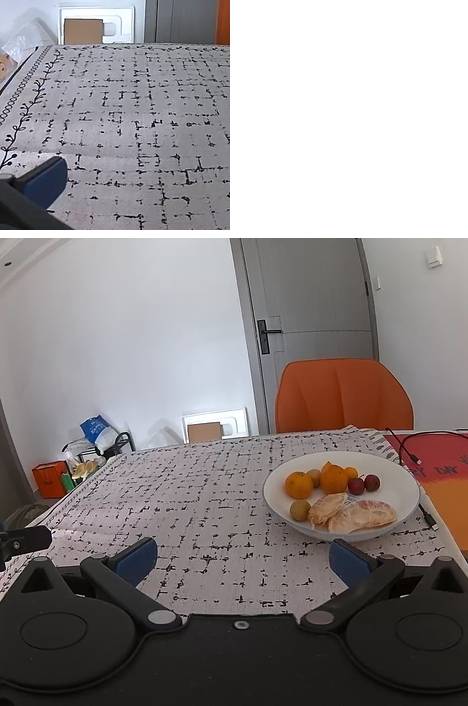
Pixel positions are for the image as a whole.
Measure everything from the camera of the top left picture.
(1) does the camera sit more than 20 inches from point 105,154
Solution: No.
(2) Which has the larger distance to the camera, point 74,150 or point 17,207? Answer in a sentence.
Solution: As for point 74,150 and point 17,207, the farther away is point 74,150.
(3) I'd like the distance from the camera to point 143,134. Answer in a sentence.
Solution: In this image, the depth of point 143,134 is roughly 14.4 inches.
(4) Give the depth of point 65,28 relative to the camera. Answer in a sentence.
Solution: Point 65,28 appears at a camera distance of 70.1 inches.
